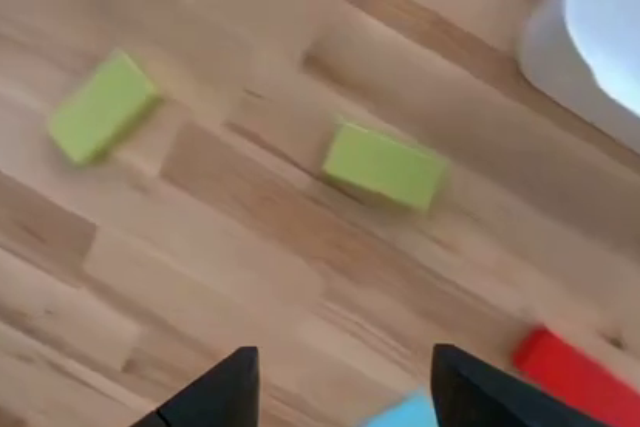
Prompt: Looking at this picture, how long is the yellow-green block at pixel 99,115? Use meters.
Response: Somewhere around 0.062 meters.

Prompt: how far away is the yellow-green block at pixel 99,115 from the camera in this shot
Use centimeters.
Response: Roughly 27.7 centimeters from the viewpoint.

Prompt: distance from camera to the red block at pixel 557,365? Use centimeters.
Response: Roughly 29.2 centimeters.

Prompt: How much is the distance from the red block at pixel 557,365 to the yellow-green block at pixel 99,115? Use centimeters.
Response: Close to 29.8 centimeters.

